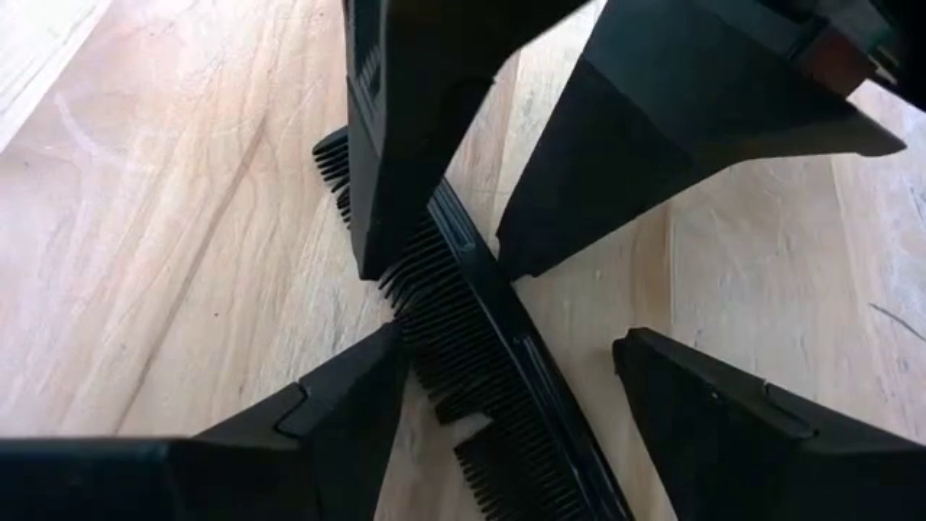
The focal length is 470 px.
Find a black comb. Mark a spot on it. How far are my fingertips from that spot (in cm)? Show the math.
Where the fingertips would meet: pixel (509, 342), depth ≈ 10.9 cm
Black comb: pixel (531, 460), depth ≈ 10.4 cm
Forward = object depth − fingertip depth = 10.4 − 10.9 = -0.5 cm
Right of the fingertips ≈ 0.4 cm
Down from the fingertips ≈ 2.6 cm
Distance = √(forward² + right² + down²) = √((-0.5)² + 0.4² + 2.6²) = 2.7 cm
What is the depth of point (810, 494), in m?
0.054
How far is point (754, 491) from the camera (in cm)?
6.3
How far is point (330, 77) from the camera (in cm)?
13.8
